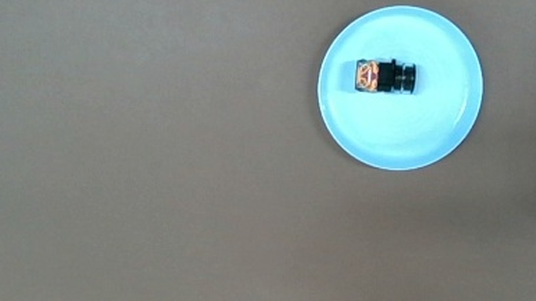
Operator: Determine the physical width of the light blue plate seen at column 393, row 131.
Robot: 18.8 cm
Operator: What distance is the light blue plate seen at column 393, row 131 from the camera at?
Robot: 63.5 cm
